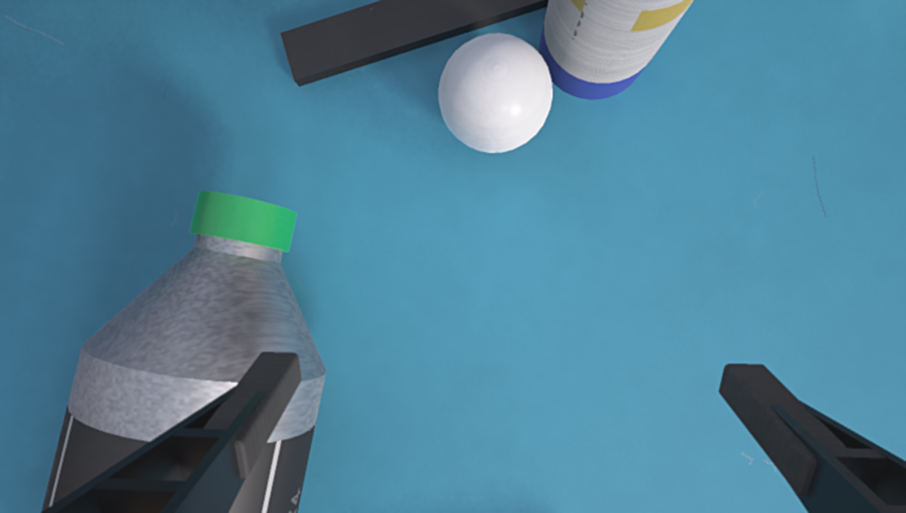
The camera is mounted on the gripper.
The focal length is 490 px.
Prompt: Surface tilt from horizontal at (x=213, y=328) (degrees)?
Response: 40 degrees

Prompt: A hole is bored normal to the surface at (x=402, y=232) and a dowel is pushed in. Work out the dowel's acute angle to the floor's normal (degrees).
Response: 0 degrees

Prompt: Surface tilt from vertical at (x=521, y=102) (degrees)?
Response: 52 degrees

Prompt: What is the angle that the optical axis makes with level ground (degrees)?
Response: 84 degrees

